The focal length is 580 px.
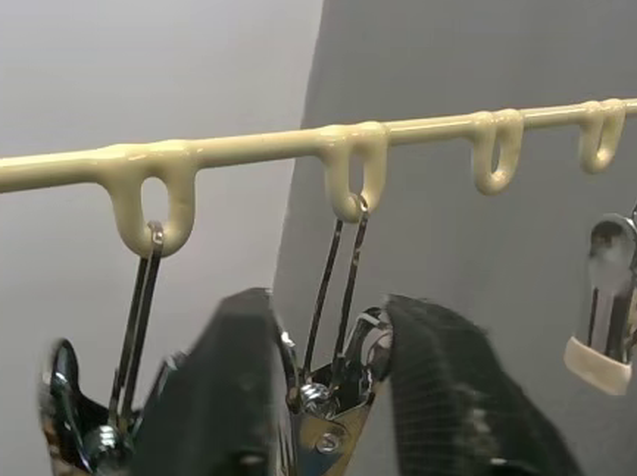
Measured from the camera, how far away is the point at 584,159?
199 millimetres

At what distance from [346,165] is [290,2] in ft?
2.653

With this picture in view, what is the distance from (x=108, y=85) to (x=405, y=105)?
1.323 feet

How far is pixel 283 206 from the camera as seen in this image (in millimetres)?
953

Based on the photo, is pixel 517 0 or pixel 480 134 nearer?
pixel 480 134

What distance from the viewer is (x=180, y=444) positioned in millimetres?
69

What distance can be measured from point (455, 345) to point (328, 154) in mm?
58

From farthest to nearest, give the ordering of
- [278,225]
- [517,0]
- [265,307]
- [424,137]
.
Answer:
1. [278,225]
2. [517,0]
3. [424,137]
4. [265,307]

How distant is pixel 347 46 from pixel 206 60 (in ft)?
0.704

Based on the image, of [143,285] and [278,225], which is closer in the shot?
[143,285]

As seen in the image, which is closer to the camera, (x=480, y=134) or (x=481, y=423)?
(x=481, y=423)

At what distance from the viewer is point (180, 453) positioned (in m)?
0.068

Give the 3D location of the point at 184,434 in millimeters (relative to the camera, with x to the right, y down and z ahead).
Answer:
(-17, 24, 70)

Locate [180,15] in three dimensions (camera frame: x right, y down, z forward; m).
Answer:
(-0.185, -0.295, 0.777)

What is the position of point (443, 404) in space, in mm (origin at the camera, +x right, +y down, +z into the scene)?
(16, 22, 75)

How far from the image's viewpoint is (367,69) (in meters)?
0.868

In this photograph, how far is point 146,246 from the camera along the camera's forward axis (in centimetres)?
11.4

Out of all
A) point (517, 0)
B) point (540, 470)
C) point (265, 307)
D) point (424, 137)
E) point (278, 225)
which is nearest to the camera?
point (540, 470)

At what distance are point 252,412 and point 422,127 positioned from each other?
0.314ft

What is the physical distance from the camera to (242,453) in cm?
6.7

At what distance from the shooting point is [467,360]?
81 mm

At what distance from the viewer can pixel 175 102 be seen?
803mm

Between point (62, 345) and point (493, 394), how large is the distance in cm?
8.2
